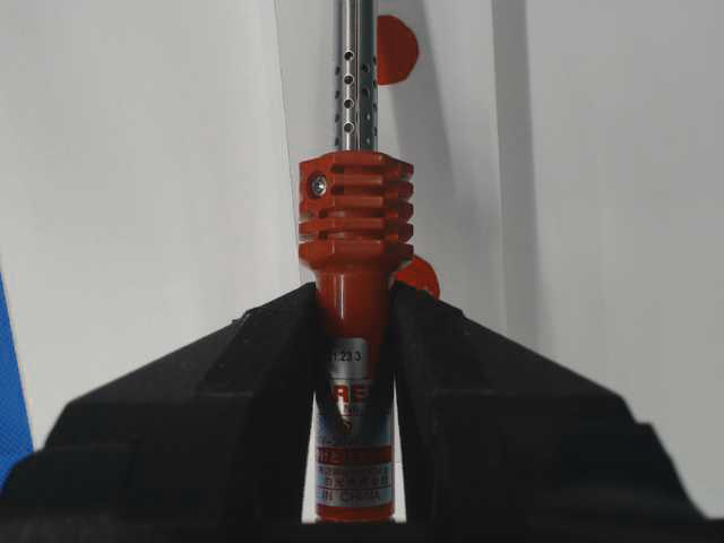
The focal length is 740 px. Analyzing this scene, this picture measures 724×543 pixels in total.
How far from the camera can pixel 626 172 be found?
20.7cm

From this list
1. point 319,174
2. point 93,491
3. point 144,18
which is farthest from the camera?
point 144,18

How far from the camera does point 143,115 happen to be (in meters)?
0.20

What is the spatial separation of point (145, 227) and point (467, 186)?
0.301ft

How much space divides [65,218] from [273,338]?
0.13 meters

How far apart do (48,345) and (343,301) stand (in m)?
0.11

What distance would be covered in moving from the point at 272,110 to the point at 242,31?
0.074ft

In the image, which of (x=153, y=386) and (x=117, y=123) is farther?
(x=117, y=123)

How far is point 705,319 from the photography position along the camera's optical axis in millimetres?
214

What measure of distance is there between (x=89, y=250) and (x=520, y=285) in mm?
124

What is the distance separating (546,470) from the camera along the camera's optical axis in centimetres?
7.0

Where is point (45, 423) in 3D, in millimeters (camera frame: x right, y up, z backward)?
(-93, -42, -218)

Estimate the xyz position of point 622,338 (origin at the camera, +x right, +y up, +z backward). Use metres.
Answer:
(0.077, -0.017, -0.214)

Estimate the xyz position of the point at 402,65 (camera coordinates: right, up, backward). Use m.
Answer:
(0.011, 0.054, -0.184)

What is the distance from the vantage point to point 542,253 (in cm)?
21.1

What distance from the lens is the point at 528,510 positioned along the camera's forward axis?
0.07 m

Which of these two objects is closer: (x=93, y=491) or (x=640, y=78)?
(x=93, y=491)

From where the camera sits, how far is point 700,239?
210 millimetres

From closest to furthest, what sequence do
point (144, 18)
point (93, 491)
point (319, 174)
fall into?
point (93, 491)
point (319, 174)
point (144, 18)

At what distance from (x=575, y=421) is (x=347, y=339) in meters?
0.07

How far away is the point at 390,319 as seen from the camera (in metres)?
0.15

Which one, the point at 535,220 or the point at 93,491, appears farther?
the point at 535,220

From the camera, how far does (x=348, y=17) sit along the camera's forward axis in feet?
0.51
